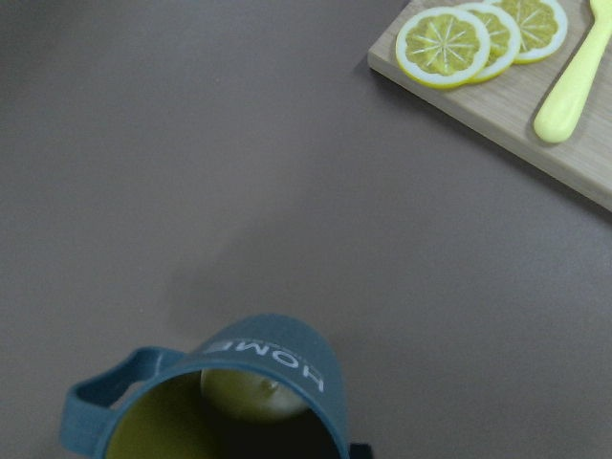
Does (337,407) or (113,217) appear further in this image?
(113,217)

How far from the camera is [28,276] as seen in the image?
0.294 meters

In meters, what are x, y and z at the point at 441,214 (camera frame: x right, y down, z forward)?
(0.084, -0.008, 0.277)

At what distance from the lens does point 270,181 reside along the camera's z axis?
29.5 cm

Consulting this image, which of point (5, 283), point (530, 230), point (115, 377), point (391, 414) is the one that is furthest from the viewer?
point (5, 283)

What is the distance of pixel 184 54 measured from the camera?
33.3 centimetres

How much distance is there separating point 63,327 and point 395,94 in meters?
0.267

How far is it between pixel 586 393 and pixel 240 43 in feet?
1.043

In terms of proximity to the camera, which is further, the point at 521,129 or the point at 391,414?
the point at 521,129

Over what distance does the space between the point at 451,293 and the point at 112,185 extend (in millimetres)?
236

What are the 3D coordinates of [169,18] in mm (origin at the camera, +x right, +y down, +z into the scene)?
(-107, -163, 344)

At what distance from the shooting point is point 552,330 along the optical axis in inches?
9.86

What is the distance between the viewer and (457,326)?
0.842 feet

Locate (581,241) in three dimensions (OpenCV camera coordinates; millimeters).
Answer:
(163, 8, 263)

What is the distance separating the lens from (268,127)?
30.7cm

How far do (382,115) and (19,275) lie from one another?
0.267 m

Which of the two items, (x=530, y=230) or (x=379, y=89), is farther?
(x=379, y=89)

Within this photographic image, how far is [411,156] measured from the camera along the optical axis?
29.0 cm

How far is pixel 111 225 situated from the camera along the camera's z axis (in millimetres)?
299

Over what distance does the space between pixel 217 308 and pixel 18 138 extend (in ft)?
0.669

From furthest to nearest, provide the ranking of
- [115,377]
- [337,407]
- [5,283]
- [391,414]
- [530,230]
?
[5,283] → [530,230] → [391,414] → [115,377] → [337,407]

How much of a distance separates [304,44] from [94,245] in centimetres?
20.5

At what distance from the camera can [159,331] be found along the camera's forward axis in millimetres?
274
